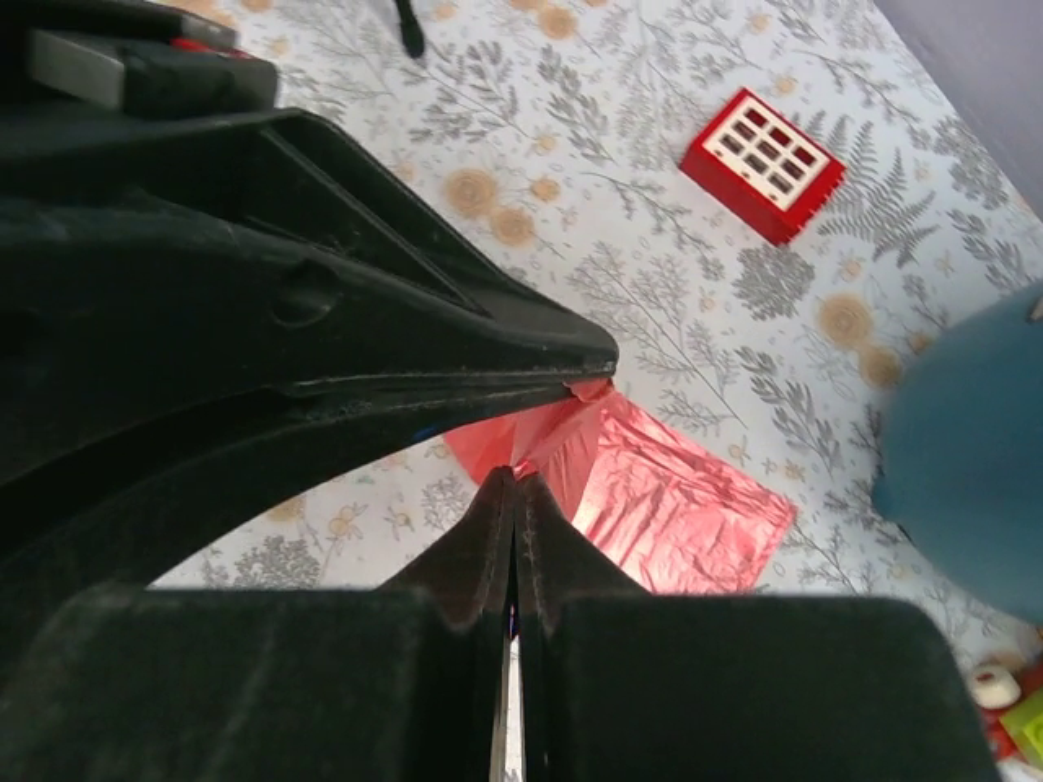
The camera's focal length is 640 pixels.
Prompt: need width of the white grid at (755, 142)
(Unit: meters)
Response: That'd be about 0.07 m.

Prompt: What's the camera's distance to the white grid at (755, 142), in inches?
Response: Close to 18 in.

